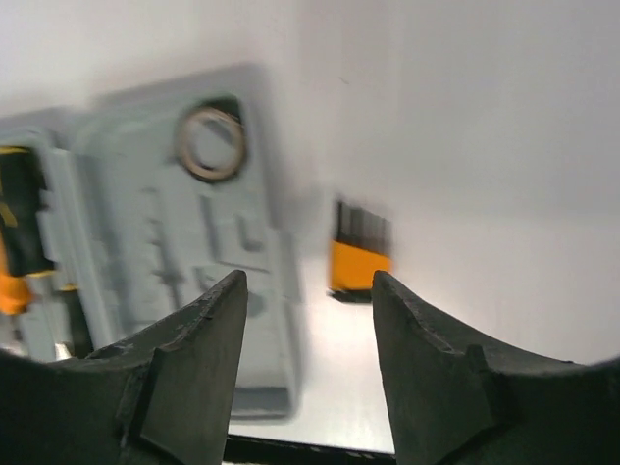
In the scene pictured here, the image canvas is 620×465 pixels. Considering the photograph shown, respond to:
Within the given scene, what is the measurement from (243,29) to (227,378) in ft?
0.623

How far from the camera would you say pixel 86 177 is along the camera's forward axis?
9.67 inches

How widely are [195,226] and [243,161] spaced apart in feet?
0.163

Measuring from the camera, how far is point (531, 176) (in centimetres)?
19.8

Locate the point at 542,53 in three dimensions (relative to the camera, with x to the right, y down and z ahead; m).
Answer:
(0.115, -0.089, 0.187)

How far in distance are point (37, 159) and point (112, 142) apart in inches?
1.99

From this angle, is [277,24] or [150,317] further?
[150,317]

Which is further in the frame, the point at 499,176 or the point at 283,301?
the point at 283,301

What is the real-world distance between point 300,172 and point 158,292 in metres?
0.120

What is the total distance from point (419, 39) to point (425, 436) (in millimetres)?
188

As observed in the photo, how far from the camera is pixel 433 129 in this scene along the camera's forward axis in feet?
0.671

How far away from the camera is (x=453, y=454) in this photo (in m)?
0.071

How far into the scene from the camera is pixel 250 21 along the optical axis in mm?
215

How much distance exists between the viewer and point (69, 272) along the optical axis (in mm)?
251

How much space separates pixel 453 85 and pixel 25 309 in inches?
12.20

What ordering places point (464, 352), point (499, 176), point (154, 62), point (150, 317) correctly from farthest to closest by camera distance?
point (150, 317) > point (154, 62) > point (499, 176) > point (464, 352)

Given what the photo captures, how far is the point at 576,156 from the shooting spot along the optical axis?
0.192m

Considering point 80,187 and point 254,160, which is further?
point 80,187

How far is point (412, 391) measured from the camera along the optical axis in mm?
90

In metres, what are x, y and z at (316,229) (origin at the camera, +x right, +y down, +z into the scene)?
(0.004, -0.002, 0.229)

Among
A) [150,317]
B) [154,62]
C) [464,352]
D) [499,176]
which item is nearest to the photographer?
[464,352]

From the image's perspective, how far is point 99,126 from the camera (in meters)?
0.243

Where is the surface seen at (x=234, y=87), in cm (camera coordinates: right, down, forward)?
(-4.4, -8.5, 22.4)
